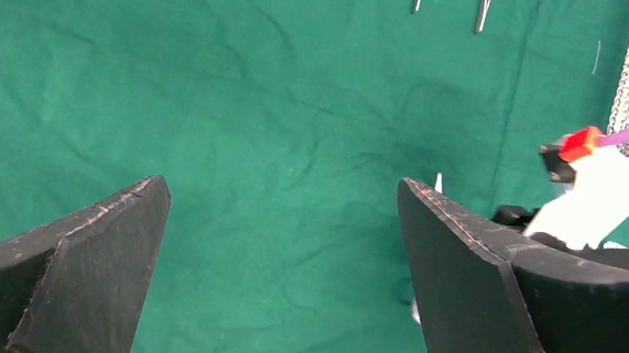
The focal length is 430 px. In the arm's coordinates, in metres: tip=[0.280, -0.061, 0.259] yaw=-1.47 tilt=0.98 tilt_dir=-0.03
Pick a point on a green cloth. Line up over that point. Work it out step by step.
Green cloth: at (132, 46)
Where the gripper would land: (241, 179)
Offset right in the picture ≈ -0.097 m
Offset up in the picture ≈ 0.116 m
Picture right, in the arm's axes = (cos(yaw), sin(yaw)) = (cos(-1.47), sin(-1.47)) = (0.101, -0.995)
Picture up, in the arm's axes = (-sin(yaw), cos(yaw)) = (0.995, 0.101)
Move = offset right × picture right + offset up × picture up = -0.097 × (0.101, -0.995) + 0.116 × (0.995, 0.101) = (0.106, 0.108) m
Target = tip + move = (0.280, -0.061) + (0.106, 0.108) = (0.386, 0.047) m
Distance to move = √(0.106² + 0.108²) = 0.151 m
Lined up to begin with (within 0.02 m)? 0.151 ≥ 0.02, so no
